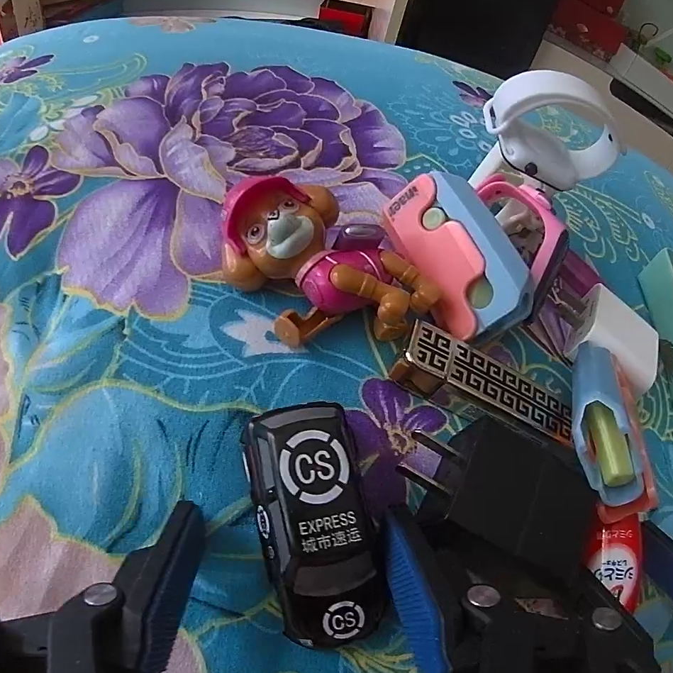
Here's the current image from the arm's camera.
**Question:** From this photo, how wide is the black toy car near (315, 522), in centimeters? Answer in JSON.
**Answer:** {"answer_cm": 3.0}

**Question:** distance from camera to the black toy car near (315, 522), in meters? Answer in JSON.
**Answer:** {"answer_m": 0.108}

